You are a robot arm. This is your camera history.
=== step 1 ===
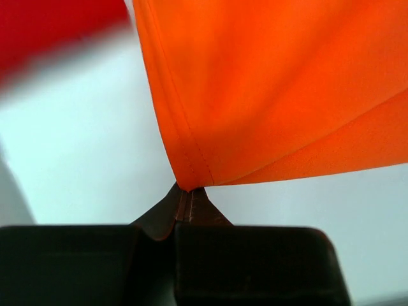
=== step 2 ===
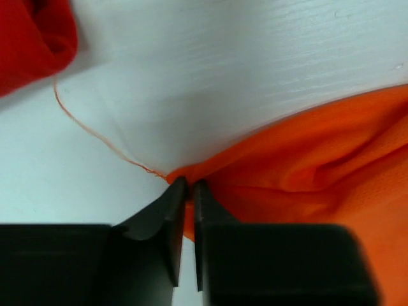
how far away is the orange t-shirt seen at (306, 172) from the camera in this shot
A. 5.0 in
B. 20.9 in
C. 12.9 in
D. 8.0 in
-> A
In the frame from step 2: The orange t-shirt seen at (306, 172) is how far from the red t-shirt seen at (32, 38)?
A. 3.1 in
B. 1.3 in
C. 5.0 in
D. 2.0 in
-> C
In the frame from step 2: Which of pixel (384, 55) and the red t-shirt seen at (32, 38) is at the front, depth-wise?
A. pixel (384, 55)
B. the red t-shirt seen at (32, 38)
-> B
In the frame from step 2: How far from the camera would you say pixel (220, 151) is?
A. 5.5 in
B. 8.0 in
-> A
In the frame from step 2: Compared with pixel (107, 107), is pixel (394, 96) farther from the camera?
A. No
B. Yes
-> A
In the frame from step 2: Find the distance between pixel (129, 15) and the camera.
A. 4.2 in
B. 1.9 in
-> A
